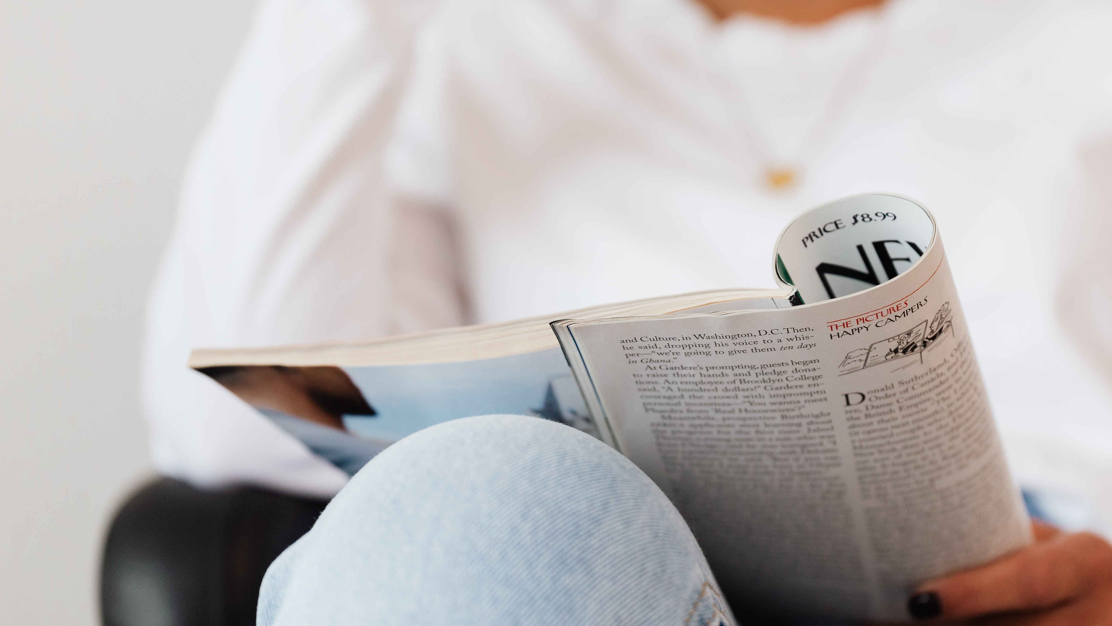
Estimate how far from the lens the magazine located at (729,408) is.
roughly 47.2 centimetres

